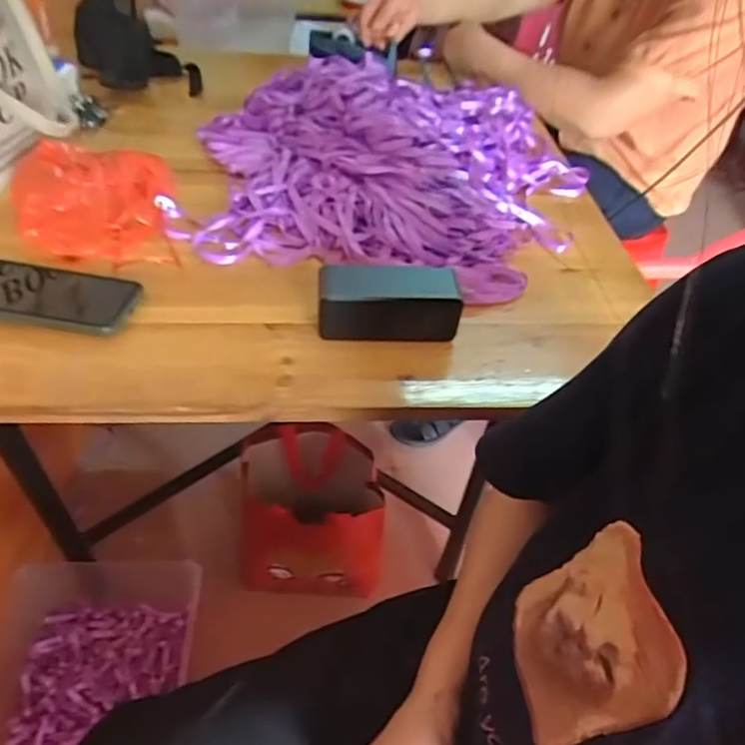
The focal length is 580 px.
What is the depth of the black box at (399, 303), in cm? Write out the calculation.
Opposite edges: (318, 302), (462, 304)
Real span: about 13.3 cm
Span in the image = sqrt((462 - 318)^2 + (304 - 302)^2) = 144 px
Depth = focal length * real span / span in the image = 580 * 13.3 / 144 = 53.6 cm
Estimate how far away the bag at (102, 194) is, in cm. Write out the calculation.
Opposite edges: (12, 201), (174, 201)
Real span: about 17.1 cm
Span in the image = 174 - 12 = 162 px
Depth = focal length * real span / span in the image = 580 * 17.1 / 162 = 61.2 cm
